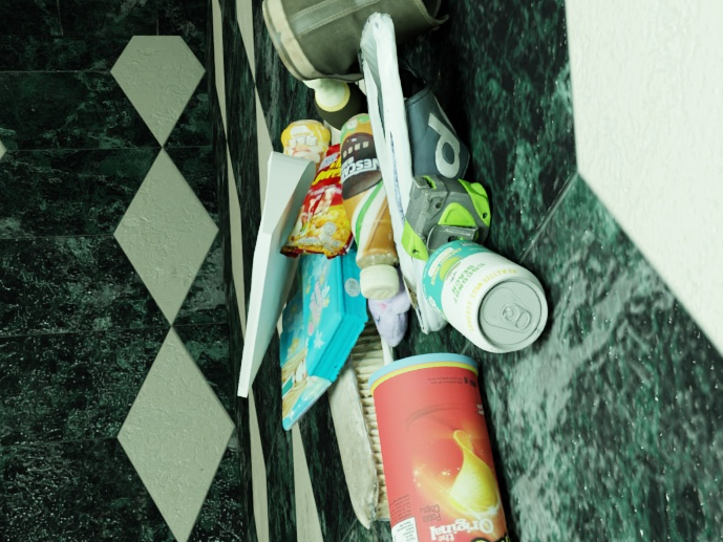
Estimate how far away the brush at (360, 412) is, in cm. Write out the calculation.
Edges: (367, 323), (365, 528)
True size across the view ≈ 20.4 cm
Size in the image = √((367 − 365)² + (528 − 323)²) = 205 px
Focal length ≈ 960 px
Distance = focal length × true size ÷ size in the image = 960 × 20.4 ÷ 205 = 95.5 cm
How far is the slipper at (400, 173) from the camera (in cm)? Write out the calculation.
Edges: (372, 15), (427, 332)
True size across the view ≈ 24.2 cm
Size in the image = √((427 − 372)² + (332 − 15)²) = 322 px
Distance = focal length × true size ÷ size in the image = 960 × 24.2 ÷ 322 = 72.1 cm
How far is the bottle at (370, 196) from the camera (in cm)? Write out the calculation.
Edges: (350, 118), (383, 300)
True size across the view ≈ 16.2 cm
Size in the image = √((383 − 350)² + (300 − 118)²) = 185 px
Distance = focal length × true size ÷ size in the image = 960 × 16.2 ÷ 185 = 84.1 cm
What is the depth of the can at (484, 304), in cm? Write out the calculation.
Edges: (425, 264), (544, 330)
True size across the view ≈ 8.6 cm
Size in the image = √((544 − 425)² + (330 − 264)²) = 136 px
Distance = focal length × true size ÷ size in the image = 960 × 8.6 ÷ 136 = 60.7 cm
